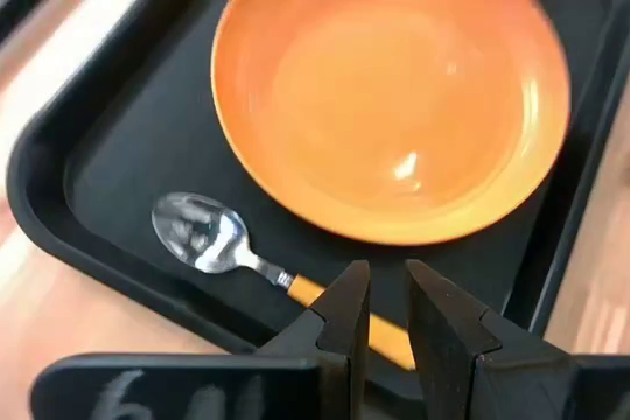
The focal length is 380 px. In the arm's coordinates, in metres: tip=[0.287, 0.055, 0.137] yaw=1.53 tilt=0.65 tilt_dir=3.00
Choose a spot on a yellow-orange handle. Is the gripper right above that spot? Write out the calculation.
Yellow-orange handle: pixel (389, 340)
Going straight down, the gripper lands at: (355, 308)
Gap right in the picture ≈ 0.021 m
Gap up in the picture ≈ -0.020 m
Picture right, in the arm's axes = (cos(yaw), sin(yaw)) = (cos(1.53), sin(1.53)) = (0.041, 0.999)
Picture up, in the arm's axes = (-sin(yaw), cos(yaw)) = (-0.999, 0.041)
Move = gap right × picture right + gap up × picture up = 0.021 × (0.041, 0.999) + (-0.020) × (-0.999, 0.041) = (0.021, 0.020) m
Target = tip + move = (0.287, 0.055) + (0.021, 0.020) = (0.308, 0.075) m
Distance to move = √(0.021² + 0.020²) = 0.029 m
Lined up (within 0.02 m)? 0.029 ≥ 0.02, so no
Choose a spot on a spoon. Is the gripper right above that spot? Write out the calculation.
Spoon: pixel (198, 228)
Going straight down, the gripper lands at: (355, 308)
Gap right in the picture ≈ -0.101 m
Gap up in the picture ≈ 0.047 m
Picture right, in the arm's axes = (cos(yaw), sin(yaw)) = (cos(1.53), sin(1.53)) = (0.041, 0.999)
Picture up, in the arm's axes = (-sin(yaw), cos(yaw)) = (-0.999, 0.041)
Move = gap right × picture right + gap up × picture up = -0.101 × (0.041, 0.999) + 0.047 × (-0.999, 0.041) = (-0.051, -0.099) m
Target = tip + move = (0.287, 0.055) + (-0.051, -0.099) = (0.236, -0.044) m
Distance to move = √((-0.051)² + (-0.099)²) = 0.111 m
Lined up (within 0.02 m)? 0.111 ≥ 0.02, so no
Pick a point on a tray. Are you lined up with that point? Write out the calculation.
Tray: pixel (121, 145)
Going straight down, the gripper lands at: (355, 308)
Gap right in the picture ≈ -0.166 m
Gap up in the picture ≈ 0.109 m
Picture right, in the arm's axes = (cos(yaw), sin(yaw)) = (cos(1.53), sin(1.53)) = (0.041, 0.999)
Picture up, in the arm's axes = (-sin(yaw), cos(yaw)) = (-0.999, 0.041)
Move = gap right × picture right + gap up × picture up = -0.166 × (0.041, 0.999) + 0.109 × (-0.999, 0.041) = (-0.116, -0.161) m
Target = tip + move = (0.287, 0.055) + (-0.116, -0.161) = (0.171, -0.106) m
Distance to move = √((-0.116)² + (-0.161)²) = 0.198 m
Lined up (within 0.02 m)? 0.198 ≥ 0.02, so no
